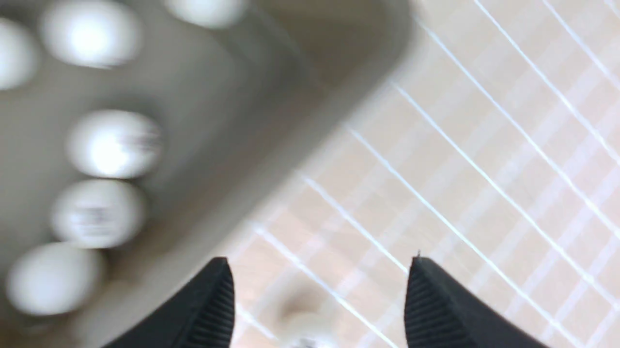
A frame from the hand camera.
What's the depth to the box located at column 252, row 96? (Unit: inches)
12.0 in
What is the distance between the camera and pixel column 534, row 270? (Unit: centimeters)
35.1 cm
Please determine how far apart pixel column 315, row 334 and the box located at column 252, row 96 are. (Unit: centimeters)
17.3 cm
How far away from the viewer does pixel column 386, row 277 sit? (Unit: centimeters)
32.1 cm
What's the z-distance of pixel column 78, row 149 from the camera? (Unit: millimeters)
257 mm
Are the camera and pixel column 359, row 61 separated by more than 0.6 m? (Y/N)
N
